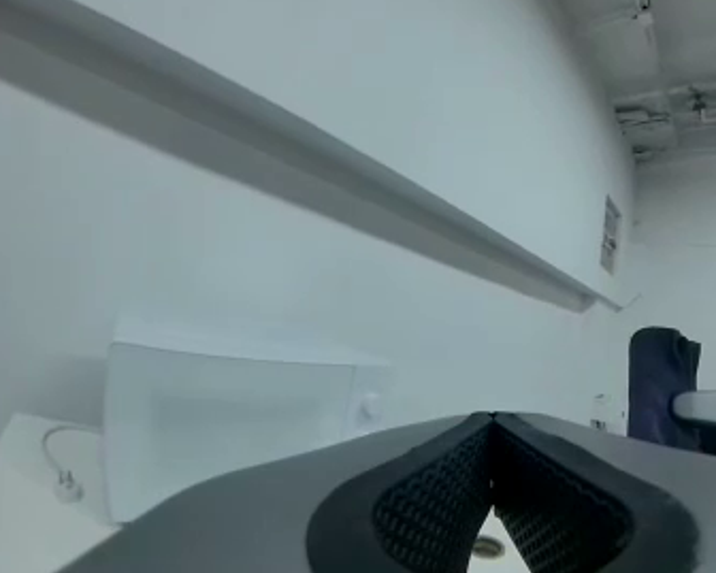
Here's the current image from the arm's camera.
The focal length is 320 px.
Prompt: camera to the spot at (631, 320) distance pls
Answer in a sentence.
Response: Measured from the camera, the spot at (631, 320) is 206.1 centimetres away.

Prompt: Judge whether the microwave seen at (233, 403) lies more than 30 centimetres away from the camera.
Response: yes

Prompt: What's the extra depth of the spot at (420, 126) beyond the cloth seen at (665, 386)? Answer in a sentence.
Response: The spot at (420, 126) is more remote from the camera than the cloth seen at (665, 386) by 72.3 centimetres.

Prompt: Depth of the spot at (303, 305) from the viewer? Answer in a sentence.
Response: The spot at (303, 305) is at a depth of 95.0 centimetres.

Prompt: Depth ordering question: the spot at (414, 184) in front of the spot at (495, 258) relative to the camera?
Response: yes

Prompt: How far does the camera sit from the spot at (214, 88)? Answer in a sentence.
Response: From the lens, the spot at (214, 88) is about 70.1 centimetres away.

Prompt: how far away is the spot at (220, 69) from the camera in this shot
Answer in a sentence.
Response: Along the camera's viewing axis, the spot at (220, 69) is 62.6 centimetres out.

